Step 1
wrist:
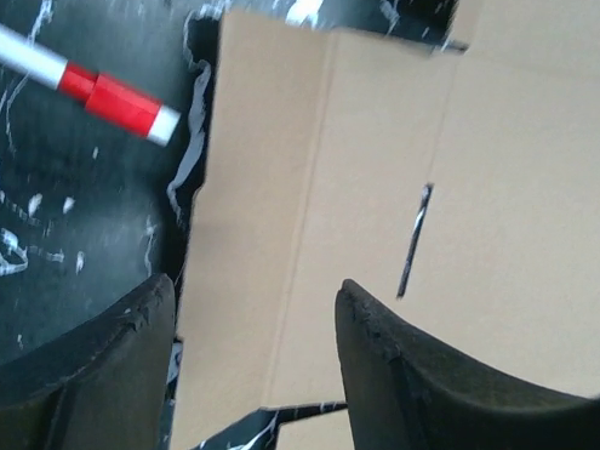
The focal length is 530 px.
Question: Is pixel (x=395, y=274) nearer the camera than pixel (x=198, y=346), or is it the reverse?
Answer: Between pixel (x=395, y=274) and pixel (x=198, y=346), the lens is nearest to pixel (x=198, y=346).

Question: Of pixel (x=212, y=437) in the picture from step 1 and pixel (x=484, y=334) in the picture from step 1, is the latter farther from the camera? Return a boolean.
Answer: True

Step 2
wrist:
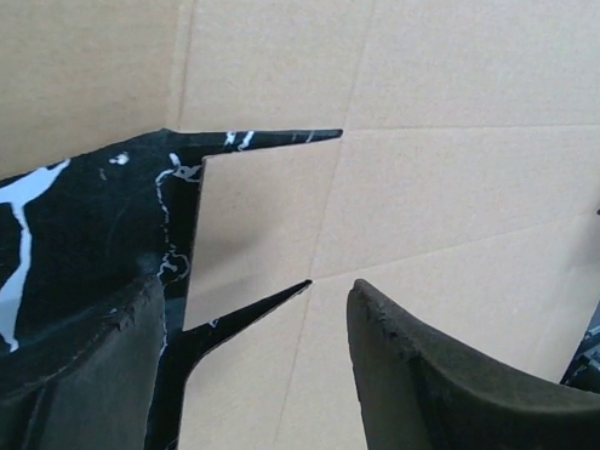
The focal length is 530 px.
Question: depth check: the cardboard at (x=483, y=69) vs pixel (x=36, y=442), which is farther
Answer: Seen from the camera, of the cardboard at (x=483, y=69) and pixel (x=36, y=442) the further one is the cardboard at (x=483, y=69).

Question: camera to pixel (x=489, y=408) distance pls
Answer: Pixel (x=489, y=408) is at a depth of 5.8 cm.

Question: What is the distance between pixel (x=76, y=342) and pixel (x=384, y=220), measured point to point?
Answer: The estimated distance from pixel (x=384, y=220) to pixel (x=76, y=342) is 14.2 cm.

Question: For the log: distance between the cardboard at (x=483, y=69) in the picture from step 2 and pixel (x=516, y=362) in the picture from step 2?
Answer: The distance from the cardboard at (x=483, y=69) in the picture from step 2 to pixel (x=516, y=362) in the picture from step 2 is 27.0 cm.

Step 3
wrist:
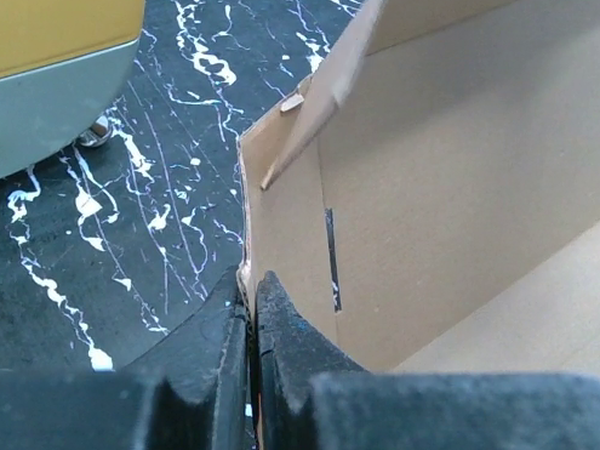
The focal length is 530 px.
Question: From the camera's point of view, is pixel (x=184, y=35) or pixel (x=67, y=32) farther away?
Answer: From the camera's viewpoint, the farther of pixel (x=67, y=32) and pixel (x=184, y=35) is pixel (x=184, y=35).

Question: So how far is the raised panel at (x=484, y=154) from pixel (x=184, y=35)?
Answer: The distance from the raised panel at (x=484, y=154) to pixel (x=184, y=35) is 27.2 cm.

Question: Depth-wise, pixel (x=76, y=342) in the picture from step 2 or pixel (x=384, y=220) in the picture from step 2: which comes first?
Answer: Comparing how far pixel (x=76, y=342) in the picture from step 2 and pixel (x=384, y=220) in the picture from step 2 are from the camera, the nearer is pixel (x=76, y=342) in the picture from step 2.

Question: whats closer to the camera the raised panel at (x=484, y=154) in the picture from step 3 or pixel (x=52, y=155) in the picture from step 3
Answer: Comparing the raised panel at (x=484, y=154) in the picture from step 3 and pixel (x=52, y=155) in the picture from step 3, the smaller distance from the camera belongs to the raised panel at (x=484, y=154) in the picture from step 3.

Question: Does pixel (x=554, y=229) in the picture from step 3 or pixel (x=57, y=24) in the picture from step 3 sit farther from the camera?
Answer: Between pixel (x=554, y=229) in the picture from step 3 and pixel (x=57, y=24) in the picture from step 3, the more distant from the lens is pixel (x=554, y=229) in the picture from step 3.

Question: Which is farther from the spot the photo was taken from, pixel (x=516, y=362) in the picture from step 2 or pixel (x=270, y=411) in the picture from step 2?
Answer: Comparing pixel (x=270, y=411) in the picture from step 2 and pixel (x=516, y=362) in the picture from step 2, the more distant object is pixel (x=516, y=362) in the picture from step 2.

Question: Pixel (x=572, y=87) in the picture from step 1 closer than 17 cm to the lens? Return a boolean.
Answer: False

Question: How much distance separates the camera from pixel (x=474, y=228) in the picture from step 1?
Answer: In camera coordinates, pixel (x=474, y=228) in the picture from step 1 has a depth of 27.4 cm.

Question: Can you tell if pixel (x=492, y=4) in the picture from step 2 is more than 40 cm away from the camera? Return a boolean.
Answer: False

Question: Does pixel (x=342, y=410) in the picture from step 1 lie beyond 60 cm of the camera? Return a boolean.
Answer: False

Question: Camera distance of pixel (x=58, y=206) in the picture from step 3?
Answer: Pixel (x=58, y=206) in the picture from step 3 sits 32.7 cm from the camera.

